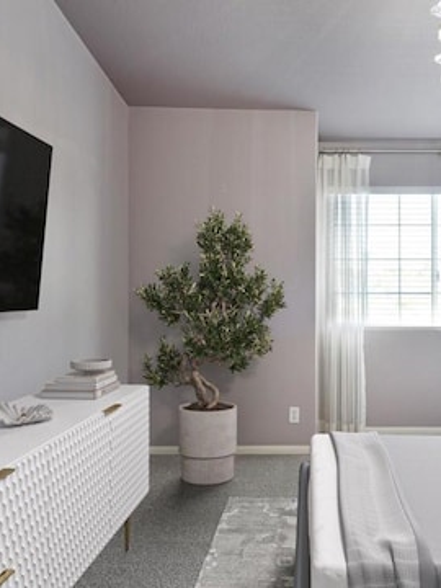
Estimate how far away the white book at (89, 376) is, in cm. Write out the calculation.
Edges: (53, 380), (117, 376)
Actual size ~ 29.0 cm
Size in pixels = sqrt((117 - 53)**2 + (380 - 376)**2) = 64 px
Focal length ~ 550 px
Depth = focal length * actual size / size in pixels = 550 * 29.0 / 64 = 249.2 cm
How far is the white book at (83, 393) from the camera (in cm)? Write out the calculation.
Edges: (37, 394), (116, 389)
Actual size ~ 35.5 cm
Size in pixels = sqrt((116 - 37)**2 + (394 - 389)**2) = 79 px
Depth = focal length * actual size / size in pixels = 550 * 35.5 / 79 = 247.2 cm
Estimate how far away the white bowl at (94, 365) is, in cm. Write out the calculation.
Edges: (69, 365), (112, 365)
Actual size ~ 20.0 cm
Size in pixels = 112 - 69 = 43 px
Depth = focal length * actual size / size in pixels = 550 * 20.0 / 43 = 255.8 cm
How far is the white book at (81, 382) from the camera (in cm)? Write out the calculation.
Edges: (45, 385), (118, 379)
Actual size ~ 32.8 cm
Size in pixels = sqrt((118 - 45)**2 + (385 - 379)**2) = 73 px
Depth = focal length * actual size / size in pixels = 550 * 32.8 / 73 = 247.1 cm
